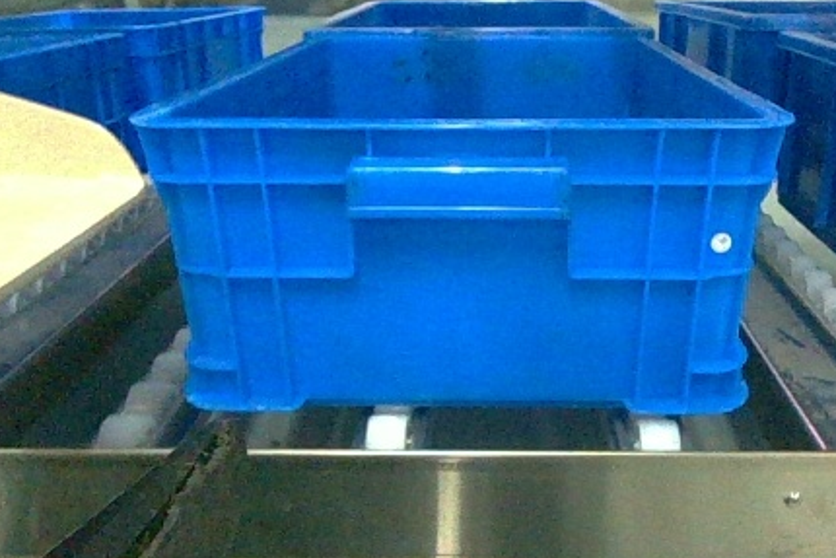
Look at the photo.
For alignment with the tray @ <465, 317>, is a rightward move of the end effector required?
No.
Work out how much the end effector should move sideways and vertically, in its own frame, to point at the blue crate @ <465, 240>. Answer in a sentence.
Move 1.0 in to the left and 4.0 in down.
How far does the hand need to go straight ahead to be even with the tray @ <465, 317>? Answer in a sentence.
That'd be 10.6 in.
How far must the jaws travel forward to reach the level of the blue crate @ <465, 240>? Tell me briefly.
Roughly 10.6 in.
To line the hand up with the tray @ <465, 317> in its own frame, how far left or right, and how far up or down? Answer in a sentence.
The in-plane displacement from the gripper axis to the tray @ <465, 317> amounts to 1.0 in to the left and 5.8 in down.
